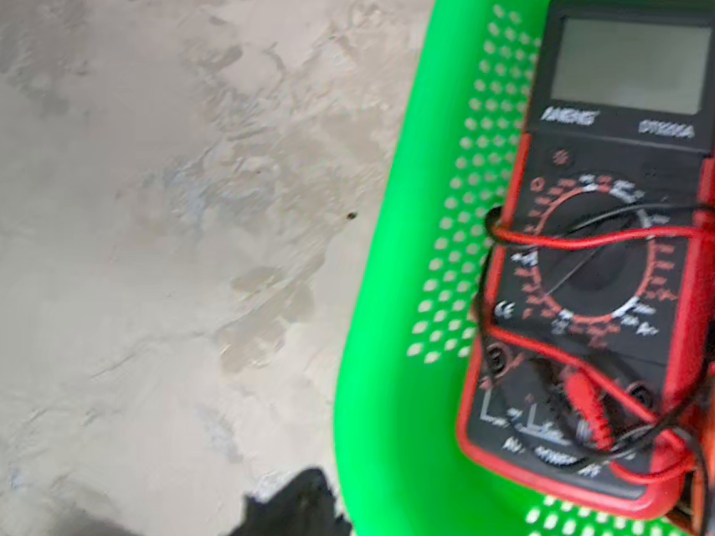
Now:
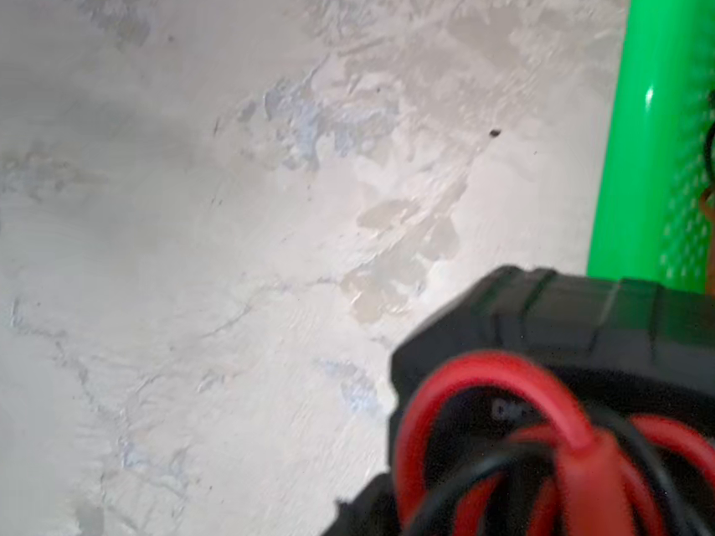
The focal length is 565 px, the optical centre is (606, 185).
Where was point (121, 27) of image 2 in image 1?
[46, 100]
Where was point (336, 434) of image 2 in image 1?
[197, 467]
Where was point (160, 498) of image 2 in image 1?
[39, 518]
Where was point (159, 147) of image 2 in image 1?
[68, 208]
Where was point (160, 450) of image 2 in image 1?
[43, 475]
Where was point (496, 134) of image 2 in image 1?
[352, 216]
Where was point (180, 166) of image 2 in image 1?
[85, 225]
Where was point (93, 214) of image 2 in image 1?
[5, 263]
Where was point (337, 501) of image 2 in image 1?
[192, 527]
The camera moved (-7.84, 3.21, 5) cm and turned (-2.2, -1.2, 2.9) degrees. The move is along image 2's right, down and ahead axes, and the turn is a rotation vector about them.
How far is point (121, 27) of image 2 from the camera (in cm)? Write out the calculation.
Match in image 1: (46, 100)
Lens distortion: small, but non-square pixels can throw off triangulation
Depth: about 28.7 cm
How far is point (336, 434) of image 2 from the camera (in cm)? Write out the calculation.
Match in image 1: (197, 467)
Lens distortion: small, but non-square pixels can throw off triangulation
Depth: about 25.1 cm
